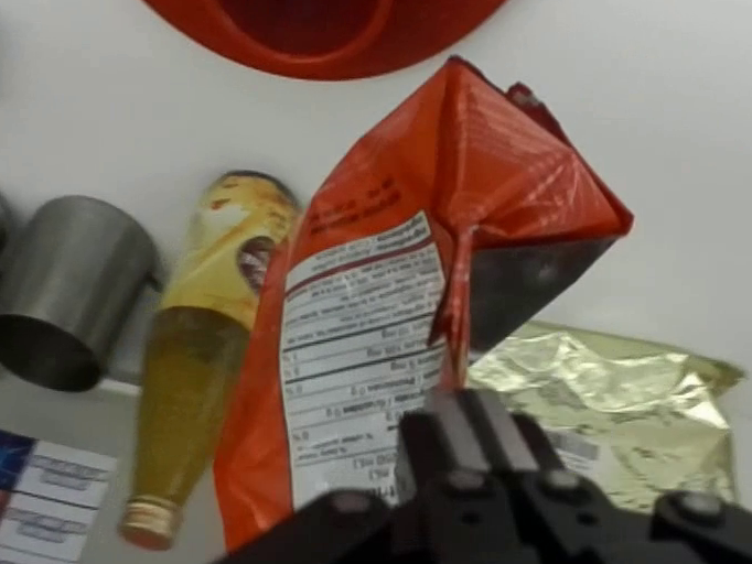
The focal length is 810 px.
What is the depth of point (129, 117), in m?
0.570
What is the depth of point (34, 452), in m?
0.622
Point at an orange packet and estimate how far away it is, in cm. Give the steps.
Position in the image: (366, 260)
Edges: (218, 505), (552, 117)
Apparent size = sqrt((552 - 218)^2 + (505 - 117)^2) = 512 px
Physical size: about 12.7 cm
Distance from the camera = focal length * physical size / apparent size = 810 * 12.7 / 512 = 20.1 cm
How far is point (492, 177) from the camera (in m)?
0.188
